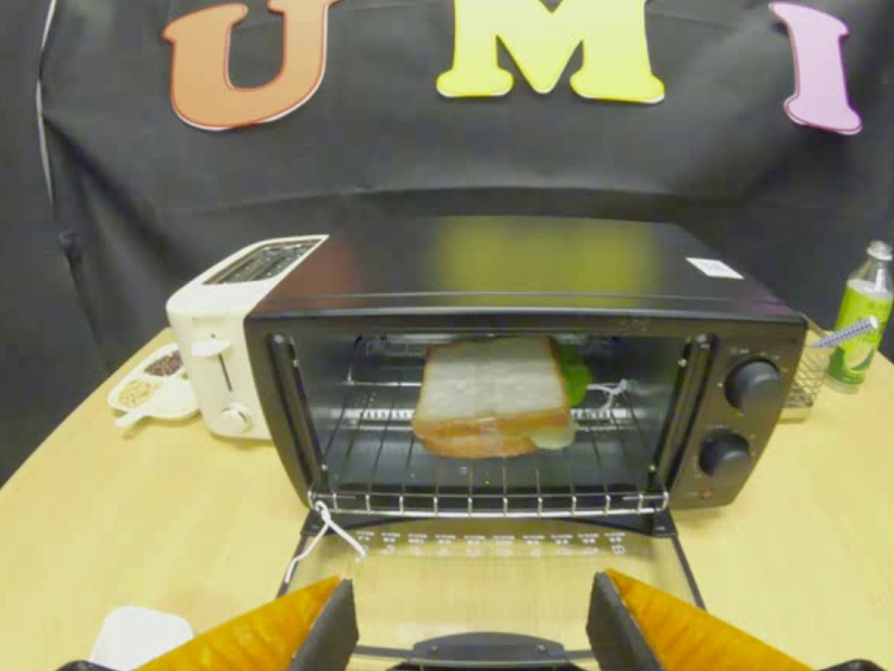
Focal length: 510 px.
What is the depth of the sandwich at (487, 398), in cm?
32.3
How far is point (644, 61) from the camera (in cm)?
58.5
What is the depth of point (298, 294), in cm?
27.1
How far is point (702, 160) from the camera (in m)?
0.653
